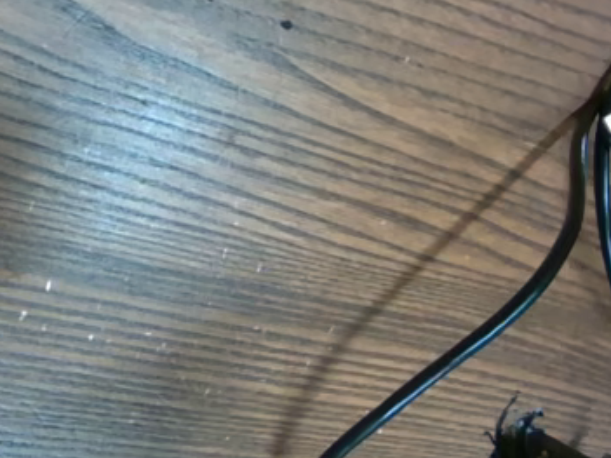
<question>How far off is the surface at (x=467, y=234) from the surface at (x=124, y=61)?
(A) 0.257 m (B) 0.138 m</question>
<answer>B</answer>
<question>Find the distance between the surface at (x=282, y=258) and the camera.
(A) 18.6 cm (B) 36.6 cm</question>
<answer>A</answer>
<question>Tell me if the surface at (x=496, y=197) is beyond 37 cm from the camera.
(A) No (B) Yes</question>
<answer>A</answer>
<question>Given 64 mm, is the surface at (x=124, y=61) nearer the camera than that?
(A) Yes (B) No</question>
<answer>B</answer>
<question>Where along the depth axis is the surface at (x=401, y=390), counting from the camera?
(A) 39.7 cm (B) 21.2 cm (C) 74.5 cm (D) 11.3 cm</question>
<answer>B</answer>
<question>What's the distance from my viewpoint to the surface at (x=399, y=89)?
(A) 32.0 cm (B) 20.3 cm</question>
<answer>B</answer>
